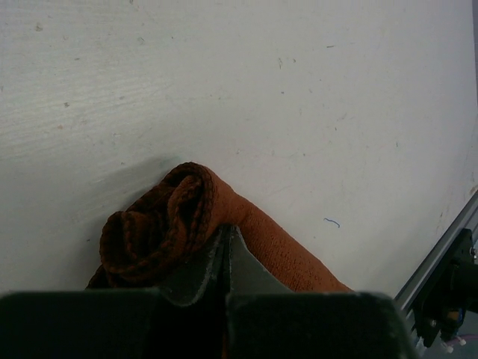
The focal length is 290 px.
Q: fingertips to the brown towel at pixel <148, 238> under 9 centimeters? (yes/no)
A: Yes.
